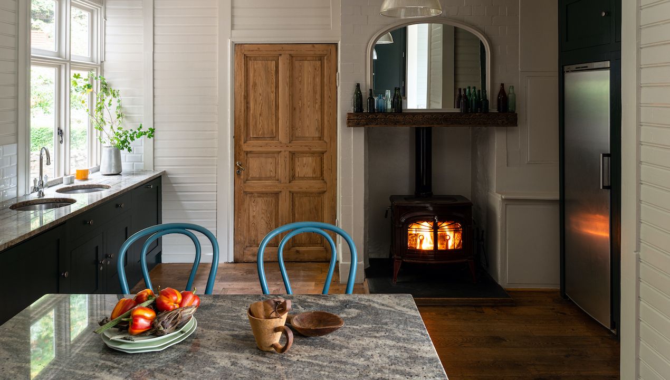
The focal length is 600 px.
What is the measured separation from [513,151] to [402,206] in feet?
3.46

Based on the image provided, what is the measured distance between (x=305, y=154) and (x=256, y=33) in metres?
1.24

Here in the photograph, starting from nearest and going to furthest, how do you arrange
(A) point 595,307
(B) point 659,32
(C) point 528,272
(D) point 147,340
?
(D) point 147,340, (B) point 659,32, (A) point 595,307, (C) point 528,272

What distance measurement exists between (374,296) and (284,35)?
3.98 m

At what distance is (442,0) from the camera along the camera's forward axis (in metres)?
4.96

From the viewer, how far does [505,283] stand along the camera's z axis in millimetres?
4930

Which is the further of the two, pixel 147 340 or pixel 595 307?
pixel 595 307

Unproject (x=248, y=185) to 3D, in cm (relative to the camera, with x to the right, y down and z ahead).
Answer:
(-85, -4, 587)

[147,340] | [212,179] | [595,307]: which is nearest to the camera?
[147,340]

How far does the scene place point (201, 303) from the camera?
7.00 ft

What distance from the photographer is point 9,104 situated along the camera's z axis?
3.87 meters

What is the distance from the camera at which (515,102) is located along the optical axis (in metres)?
4.94

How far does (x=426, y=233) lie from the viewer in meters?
4.88

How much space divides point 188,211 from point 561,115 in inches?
139

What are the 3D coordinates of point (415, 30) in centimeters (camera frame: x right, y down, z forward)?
(69, -135, 506)

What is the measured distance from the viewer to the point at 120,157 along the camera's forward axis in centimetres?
536

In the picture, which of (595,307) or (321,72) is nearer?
(595,307)

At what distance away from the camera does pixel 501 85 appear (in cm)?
492

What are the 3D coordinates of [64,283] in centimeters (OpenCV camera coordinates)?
(-157, 54, 346)

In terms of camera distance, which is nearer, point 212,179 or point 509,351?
point 509,351

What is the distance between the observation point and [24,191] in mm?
4070

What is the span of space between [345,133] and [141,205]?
1845 mm

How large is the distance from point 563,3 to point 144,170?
3976mm
